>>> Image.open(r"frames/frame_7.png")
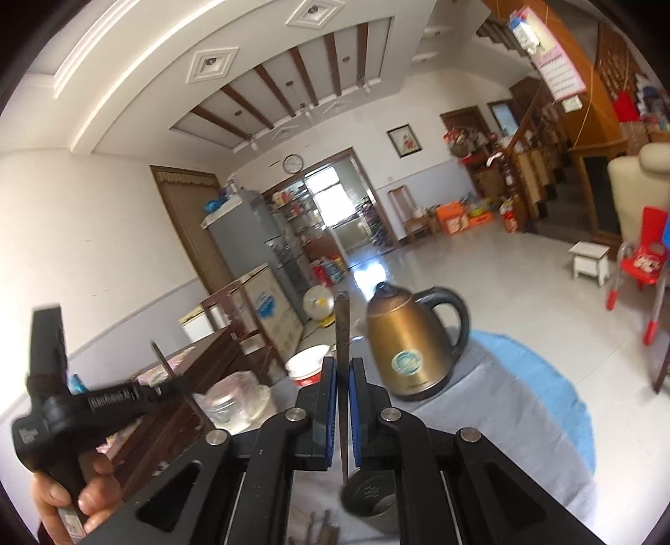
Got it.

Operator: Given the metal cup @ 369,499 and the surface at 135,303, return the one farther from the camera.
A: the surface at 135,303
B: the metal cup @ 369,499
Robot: A
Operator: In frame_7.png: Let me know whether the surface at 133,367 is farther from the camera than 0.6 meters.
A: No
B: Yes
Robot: B
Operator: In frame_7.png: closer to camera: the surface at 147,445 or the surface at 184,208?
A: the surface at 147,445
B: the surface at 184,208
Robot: A
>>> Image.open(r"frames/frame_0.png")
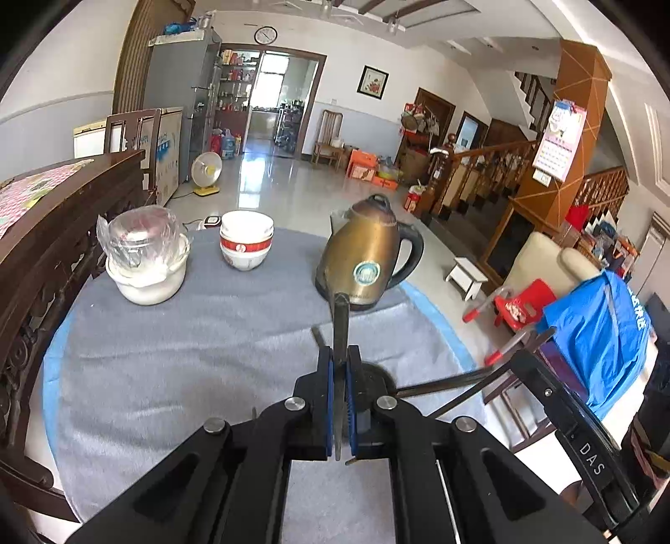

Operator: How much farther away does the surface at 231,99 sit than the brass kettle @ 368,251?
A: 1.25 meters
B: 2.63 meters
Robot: B
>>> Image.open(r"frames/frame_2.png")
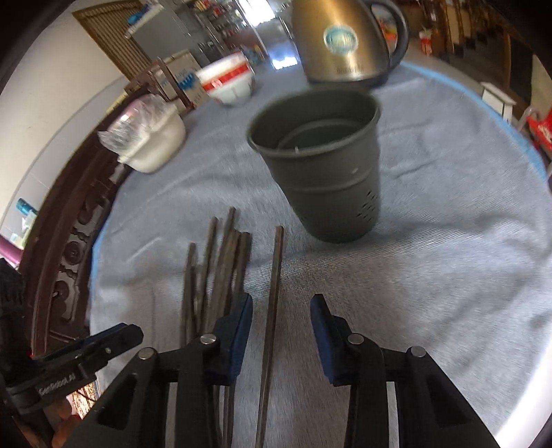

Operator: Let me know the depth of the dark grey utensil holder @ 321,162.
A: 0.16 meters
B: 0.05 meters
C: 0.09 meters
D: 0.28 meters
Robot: C
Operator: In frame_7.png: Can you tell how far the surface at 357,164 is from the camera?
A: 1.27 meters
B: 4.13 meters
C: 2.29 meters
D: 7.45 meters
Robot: B
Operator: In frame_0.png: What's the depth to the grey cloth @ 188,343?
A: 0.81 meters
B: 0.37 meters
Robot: B
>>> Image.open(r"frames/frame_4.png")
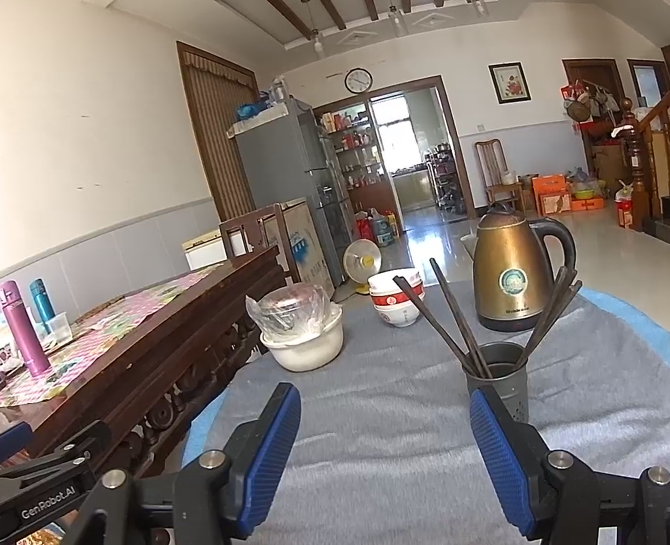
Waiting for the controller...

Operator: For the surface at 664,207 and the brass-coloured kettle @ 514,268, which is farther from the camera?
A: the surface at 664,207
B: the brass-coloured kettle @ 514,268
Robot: A
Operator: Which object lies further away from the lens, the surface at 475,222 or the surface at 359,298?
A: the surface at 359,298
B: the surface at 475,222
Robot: B
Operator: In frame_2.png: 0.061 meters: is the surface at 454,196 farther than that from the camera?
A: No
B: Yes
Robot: B
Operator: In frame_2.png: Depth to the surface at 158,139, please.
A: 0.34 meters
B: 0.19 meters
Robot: A
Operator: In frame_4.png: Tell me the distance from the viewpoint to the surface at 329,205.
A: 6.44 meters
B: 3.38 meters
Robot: B
